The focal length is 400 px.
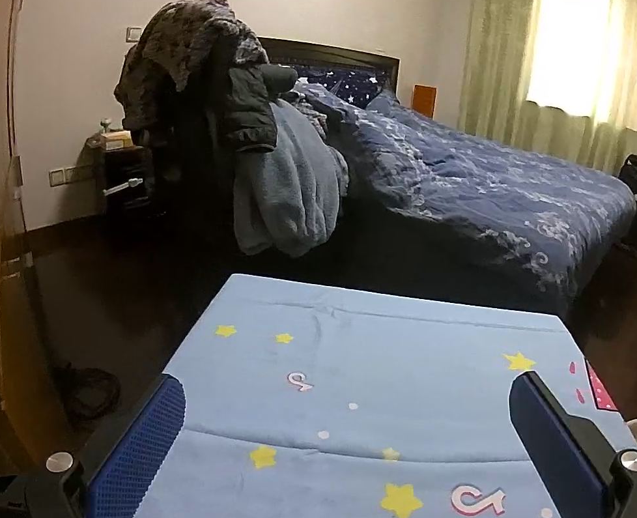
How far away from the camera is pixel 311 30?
247.5 cm

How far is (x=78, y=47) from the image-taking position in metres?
1.59

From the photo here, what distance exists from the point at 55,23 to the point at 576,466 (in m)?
2.35

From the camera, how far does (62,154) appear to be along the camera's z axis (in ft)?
5.79

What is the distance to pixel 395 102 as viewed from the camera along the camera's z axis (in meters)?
2.71

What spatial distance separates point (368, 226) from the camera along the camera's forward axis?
109.7cm

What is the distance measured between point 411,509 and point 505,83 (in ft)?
12.12

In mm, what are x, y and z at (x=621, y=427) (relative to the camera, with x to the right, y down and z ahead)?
(379, 214, 363)

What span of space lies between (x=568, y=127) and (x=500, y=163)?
1762mm

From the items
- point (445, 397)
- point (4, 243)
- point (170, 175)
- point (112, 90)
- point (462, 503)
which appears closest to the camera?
point (462, 503)

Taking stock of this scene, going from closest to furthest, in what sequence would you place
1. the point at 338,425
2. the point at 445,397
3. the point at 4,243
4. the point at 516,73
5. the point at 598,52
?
the point at 338,425, the point at 445,397, the point at 4,243, the point at 598,52, the point at 516,73

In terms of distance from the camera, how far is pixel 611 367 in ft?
3.99

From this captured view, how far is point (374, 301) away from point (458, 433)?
0.28 meters

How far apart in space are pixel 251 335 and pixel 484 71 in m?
3.64

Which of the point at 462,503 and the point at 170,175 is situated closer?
the point at 462,503

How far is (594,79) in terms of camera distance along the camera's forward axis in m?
2.45

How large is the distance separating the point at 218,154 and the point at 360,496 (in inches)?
30.20

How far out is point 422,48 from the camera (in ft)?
10.57

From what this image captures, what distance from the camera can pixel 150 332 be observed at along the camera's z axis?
1.33 meters

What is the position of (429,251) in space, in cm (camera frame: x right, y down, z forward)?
(27.6, -1.8, 96.9)

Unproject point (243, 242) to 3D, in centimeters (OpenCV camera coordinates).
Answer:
(-17.4, -3.9, 92.0)

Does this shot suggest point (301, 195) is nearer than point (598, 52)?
Yes

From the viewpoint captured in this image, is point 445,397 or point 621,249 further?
point 621,249
